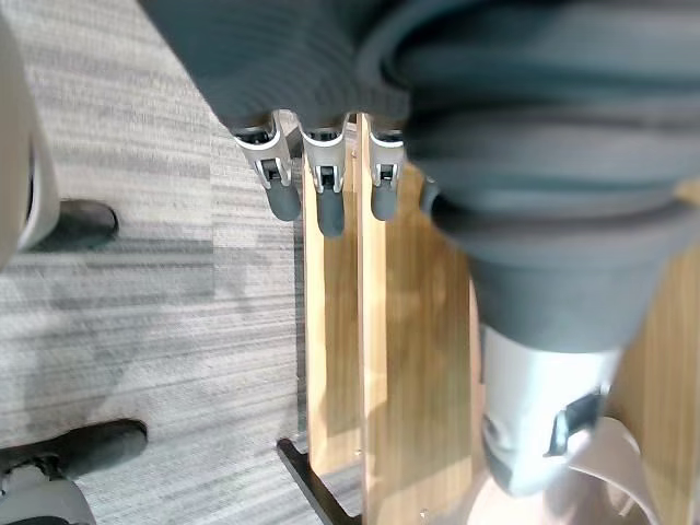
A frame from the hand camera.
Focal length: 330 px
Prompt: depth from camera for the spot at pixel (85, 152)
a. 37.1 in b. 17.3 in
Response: b

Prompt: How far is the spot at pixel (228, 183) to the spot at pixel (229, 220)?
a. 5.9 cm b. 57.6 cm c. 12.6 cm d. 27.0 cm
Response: a

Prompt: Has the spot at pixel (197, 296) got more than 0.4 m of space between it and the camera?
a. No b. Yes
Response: b

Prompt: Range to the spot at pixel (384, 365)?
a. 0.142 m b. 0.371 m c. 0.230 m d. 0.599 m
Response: b

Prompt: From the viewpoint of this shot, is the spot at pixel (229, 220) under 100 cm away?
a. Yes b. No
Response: a

